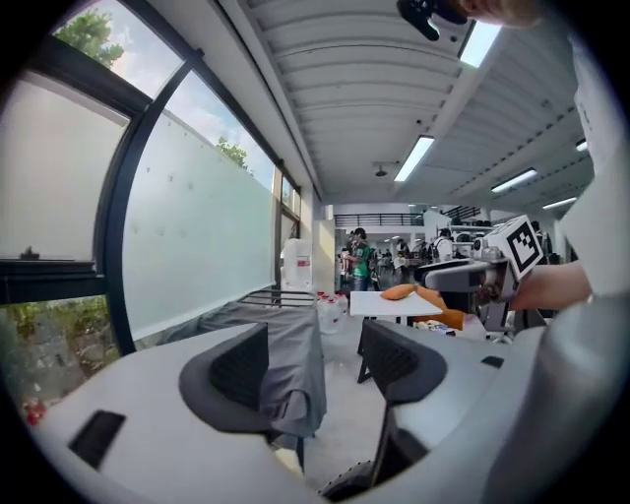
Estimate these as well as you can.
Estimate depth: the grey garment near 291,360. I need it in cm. The camera is 32.9 cm from the grey garment near 291,360.
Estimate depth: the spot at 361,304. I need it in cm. The camera is 118.3 cm from the spot at 361,304.
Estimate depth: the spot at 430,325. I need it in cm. The camera is 114.4 cm from the spot at 430,325.
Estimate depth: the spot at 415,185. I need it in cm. The camera is 312.1 cm from the spot at 415,185.
